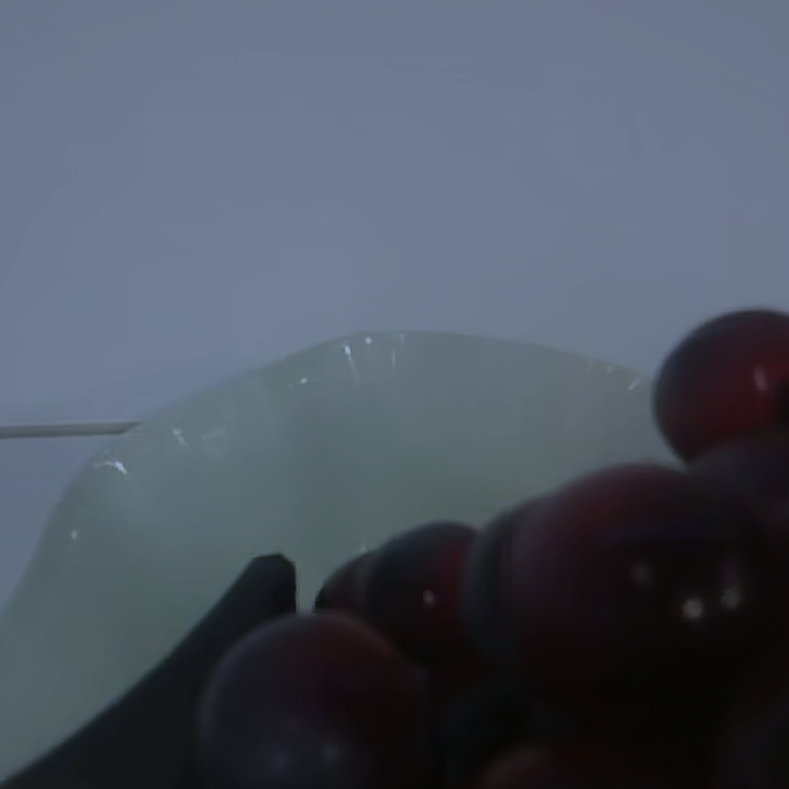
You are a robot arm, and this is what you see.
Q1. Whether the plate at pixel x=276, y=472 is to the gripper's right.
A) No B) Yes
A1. A) No

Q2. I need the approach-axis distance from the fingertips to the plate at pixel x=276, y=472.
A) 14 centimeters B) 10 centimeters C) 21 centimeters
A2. B) 10 centimeters

